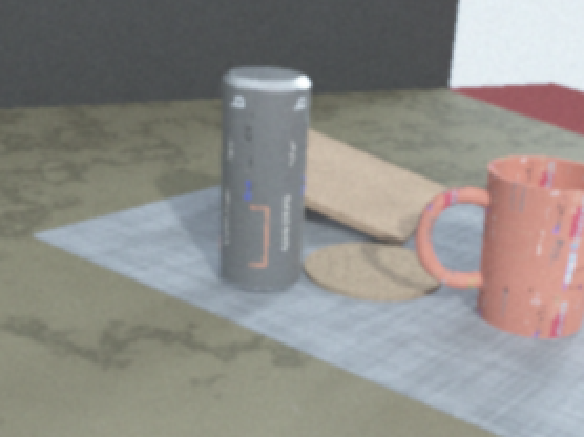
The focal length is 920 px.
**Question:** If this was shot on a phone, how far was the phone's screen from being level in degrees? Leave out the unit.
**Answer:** 71

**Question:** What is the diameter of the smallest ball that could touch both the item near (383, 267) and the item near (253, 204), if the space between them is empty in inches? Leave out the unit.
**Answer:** 0.2

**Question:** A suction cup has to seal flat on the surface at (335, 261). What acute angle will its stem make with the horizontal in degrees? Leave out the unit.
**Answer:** 90

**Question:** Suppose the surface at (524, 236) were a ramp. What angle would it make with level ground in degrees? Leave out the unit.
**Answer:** 87

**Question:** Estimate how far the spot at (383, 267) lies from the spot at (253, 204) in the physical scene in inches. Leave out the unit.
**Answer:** 4.5

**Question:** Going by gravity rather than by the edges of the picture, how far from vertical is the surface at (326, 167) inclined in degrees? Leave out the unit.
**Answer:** 77

